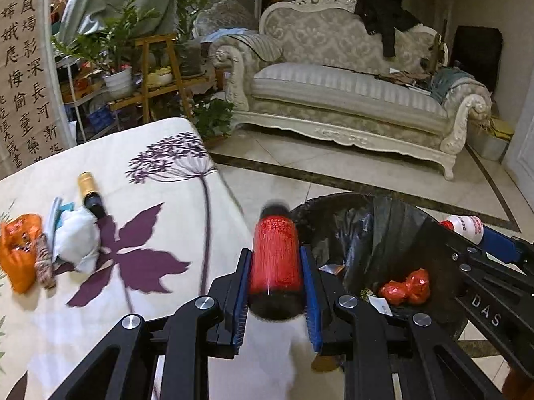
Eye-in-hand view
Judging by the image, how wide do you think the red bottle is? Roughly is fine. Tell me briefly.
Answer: It's about 2 cm across.
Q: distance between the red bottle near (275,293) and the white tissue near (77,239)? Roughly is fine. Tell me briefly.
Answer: Best guess: 17 cm.
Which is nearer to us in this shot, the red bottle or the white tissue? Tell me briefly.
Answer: Going with the red bottle.
